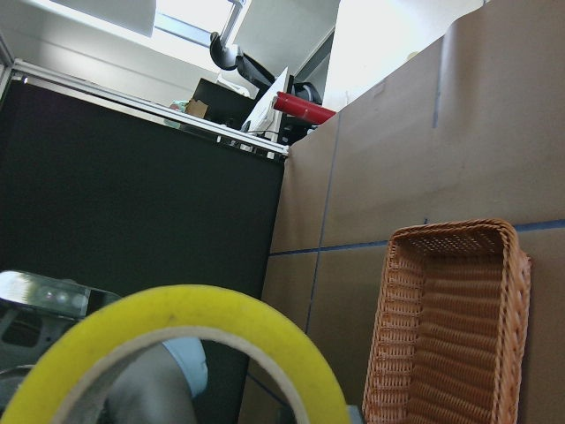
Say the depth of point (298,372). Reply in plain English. The depth is 0.11 meters.
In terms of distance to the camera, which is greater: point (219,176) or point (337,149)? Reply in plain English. point (219,176)
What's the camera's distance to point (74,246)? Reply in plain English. Roughly 1.22 meters.
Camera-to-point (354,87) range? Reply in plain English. About 1.34 meters from the camera.
